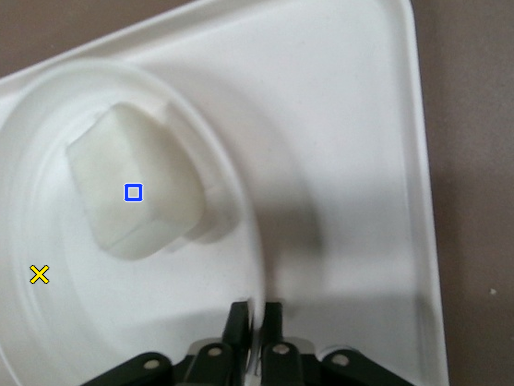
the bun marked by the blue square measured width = 0.051 m.
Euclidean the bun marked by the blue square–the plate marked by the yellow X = 0.131 m.
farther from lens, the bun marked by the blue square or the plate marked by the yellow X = The plate.
